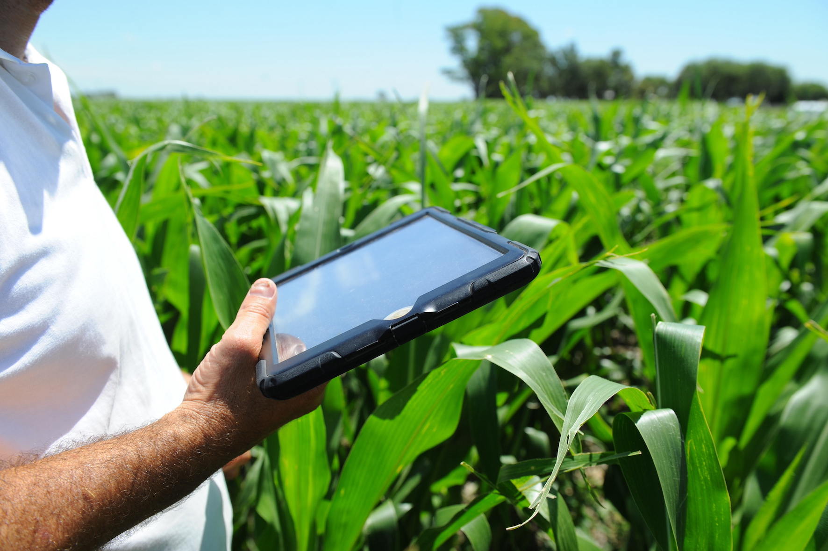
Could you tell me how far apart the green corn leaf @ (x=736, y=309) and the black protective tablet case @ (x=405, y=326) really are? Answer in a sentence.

I get 50.9 cm.

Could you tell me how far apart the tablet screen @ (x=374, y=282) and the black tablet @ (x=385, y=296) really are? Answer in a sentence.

I get 4.5 cm.

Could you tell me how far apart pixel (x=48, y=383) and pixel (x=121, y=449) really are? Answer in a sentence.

I get 10.1 cm.

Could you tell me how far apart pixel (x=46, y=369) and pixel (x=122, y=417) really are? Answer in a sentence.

I get 10.8 cm.

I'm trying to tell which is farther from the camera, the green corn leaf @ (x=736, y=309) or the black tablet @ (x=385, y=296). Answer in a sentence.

The green corn leaf, it's more distant.

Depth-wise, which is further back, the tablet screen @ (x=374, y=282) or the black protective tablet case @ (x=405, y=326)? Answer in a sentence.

The tablet screen is farther.

